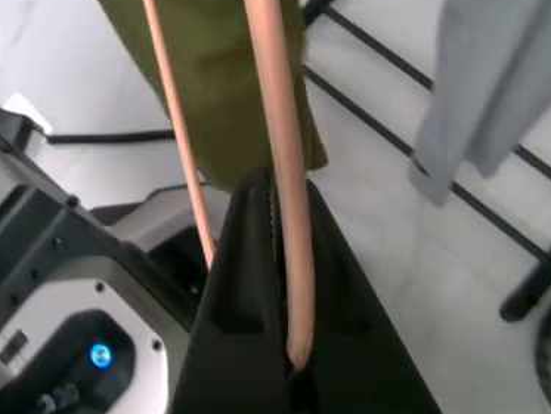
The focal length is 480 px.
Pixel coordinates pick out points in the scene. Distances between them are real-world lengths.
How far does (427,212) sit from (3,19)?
1.15m

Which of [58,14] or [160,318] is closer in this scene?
[160,318]

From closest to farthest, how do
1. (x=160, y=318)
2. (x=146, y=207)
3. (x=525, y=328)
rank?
(x=160, y=318) → (x=146, y=207) → (x=525, y=328)

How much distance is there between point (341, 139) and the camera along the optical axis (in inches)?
41.72

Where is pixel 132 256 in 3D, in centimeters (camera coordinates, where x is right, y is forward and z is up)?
(-11.8, 38.4, -4.0)

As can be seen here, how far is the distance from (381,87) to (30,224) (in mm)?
871

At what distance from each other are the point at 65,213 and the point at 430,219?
81.3cm

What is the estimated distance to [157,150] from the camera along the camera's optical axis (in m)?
1.08

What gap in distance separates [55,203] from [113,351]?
12.4 cm

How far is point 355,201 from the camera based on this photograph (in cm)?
103.6

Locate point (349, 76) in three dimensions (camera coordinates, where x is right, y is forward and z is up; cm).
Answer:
(16.4, 107.9, 29.4)

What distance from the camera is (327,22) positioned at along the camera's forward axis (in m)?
1.10

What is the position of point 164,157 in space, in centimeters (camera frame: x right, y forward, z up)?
(-25.5, 107.1, 11.4)

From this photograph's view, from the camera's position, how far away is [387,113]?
3.472 ft

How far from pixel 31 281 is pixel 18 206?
6.1 cm

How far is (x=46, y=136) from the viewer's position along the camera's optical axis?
1.09m

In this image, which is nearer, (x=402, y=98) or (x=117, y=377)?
(x=117, y=377)

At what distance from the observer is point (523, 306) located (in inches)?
37.13

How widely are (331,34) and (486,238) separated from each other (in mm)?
556

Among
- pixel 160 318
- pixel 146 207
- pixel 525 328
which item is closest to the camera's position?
pixel 160 318

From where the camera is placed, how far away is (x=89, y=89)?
1.11 metres

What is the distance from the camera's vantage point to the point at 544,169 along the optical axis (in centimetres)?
101.3
